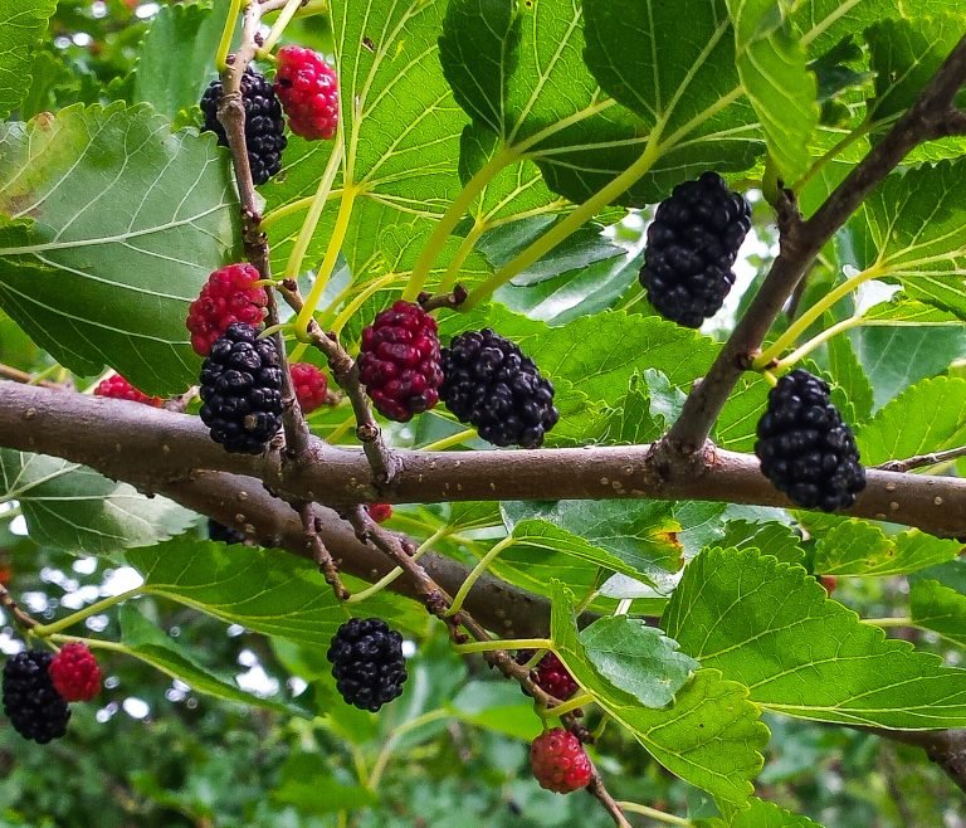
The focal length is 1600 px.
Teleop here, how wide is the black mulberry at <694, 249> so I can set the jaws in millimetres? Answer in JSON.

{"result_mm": 13}

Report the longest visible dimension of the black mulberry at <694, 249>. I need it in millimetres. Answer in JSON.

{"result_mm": 22}

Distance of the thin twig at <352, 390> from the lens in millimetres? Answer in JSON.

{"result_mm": 245}

